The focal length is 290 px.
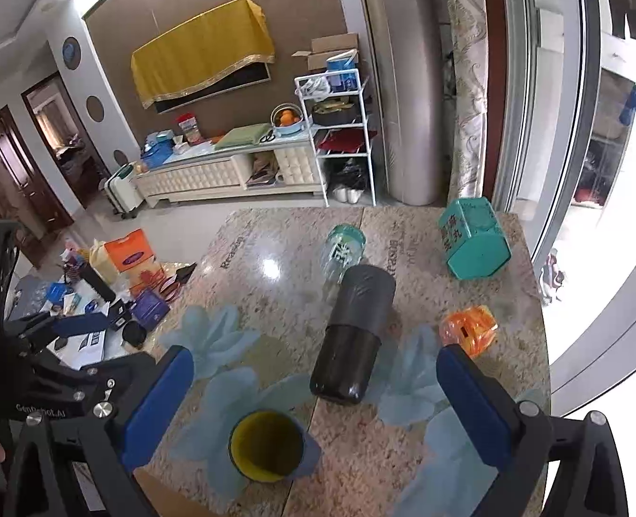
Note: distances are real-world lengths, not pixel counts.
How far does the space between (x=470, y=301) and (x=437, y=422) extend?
0.19m

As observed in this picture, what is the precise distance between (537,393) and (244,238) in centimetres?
60.0

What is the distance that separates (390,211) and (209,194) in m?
1.94

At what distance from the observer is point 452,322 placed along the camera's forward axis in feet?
1.04

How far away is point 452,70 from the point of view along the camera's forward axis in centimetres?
115.9

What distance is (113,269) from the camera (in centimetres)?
105.4

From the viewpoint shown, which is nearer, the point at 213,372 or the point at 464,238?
the point at 464,238

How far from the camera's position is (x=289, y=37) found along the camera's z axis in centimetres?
138.7

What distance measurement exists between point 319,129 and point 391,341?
4.928 ft

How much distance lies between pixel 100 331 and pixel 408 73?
1.43 metres

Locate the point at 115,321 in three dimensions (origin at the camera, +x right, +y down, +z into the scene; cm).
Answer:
(-75.5, 23.1, 87.6)

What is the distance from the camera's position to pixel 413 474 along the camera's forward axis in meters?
0.26

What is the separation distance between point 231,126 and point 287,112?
0.59m

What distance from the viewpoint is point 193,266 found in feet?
3.34

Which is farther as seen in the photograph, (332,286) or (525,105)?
(525,105)

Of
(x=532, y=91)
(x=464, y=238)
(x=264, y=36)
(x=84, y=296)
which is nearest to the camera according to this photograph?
(x=464, y=238)

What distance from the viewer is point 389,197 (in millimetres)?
1739

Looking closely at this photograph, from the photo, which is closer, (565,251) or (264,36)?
(565,251)

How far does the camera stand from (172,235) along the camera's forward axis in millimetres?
2051

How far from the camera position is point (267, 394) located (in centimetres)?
36.6

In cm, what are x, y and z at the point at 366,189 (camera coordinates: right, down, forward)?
(29.8, -42.8, 174.9)

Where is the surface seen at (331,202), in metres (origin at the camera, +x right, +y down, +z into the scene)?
(0.085, -0.358, 1.840)

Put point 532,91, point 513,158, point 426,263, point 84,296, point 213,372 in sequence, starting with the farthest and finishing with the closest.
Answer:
point 513,158, point 84,296, point 532,91, point 426,263, point 213,372
